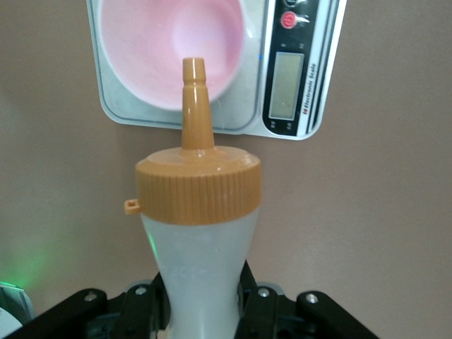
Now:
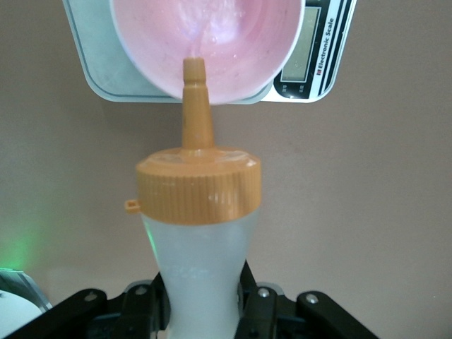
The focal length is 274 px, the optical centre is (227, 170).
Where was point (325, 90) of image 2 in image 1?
[313, 128]
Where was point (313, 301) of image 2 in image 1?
on the gripper
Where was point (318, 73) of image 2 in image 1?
[304, 112]
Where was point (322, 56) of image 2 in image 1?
[307, 96]
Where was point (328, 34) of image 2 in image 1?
[311, 77]
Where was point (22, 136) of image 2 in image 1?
[49, 154]
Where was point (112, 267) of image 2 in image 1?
hidden
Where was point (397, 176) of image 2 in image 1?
[401, 231]
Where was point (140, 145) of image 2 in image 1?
hidden
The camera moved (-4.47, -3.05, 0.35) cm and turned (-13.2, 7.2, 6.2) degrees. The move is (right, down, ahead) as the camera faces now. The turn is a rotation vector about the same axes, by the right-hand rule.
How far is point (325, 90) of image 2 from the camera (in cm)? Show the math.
Same point in image 1: (313, 128)
Lens distortion: small
Without the rotation = (313, 128) rotated by (13.2, -7.2, -6.2) degrees = (272, 54)
Parallax in x = 272 − 325 = -53 px
Pixels from centre = 272 − 227 = 45 px
Depth = (focal length × move right − pixels from centre × move ahead) ÷ parallax = (274 × (-4.47) − 45 × 0.35) ÷ (-53) = (-1224.78 − 15.75) ÷ (-53) = -1240.53 ÷ (-53) = 23.4 cm
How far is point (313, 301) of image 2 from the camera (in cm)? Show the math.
Same point in image 1: it moves with the camera, so can't triangulate
Depth ≈ 10.8 cm
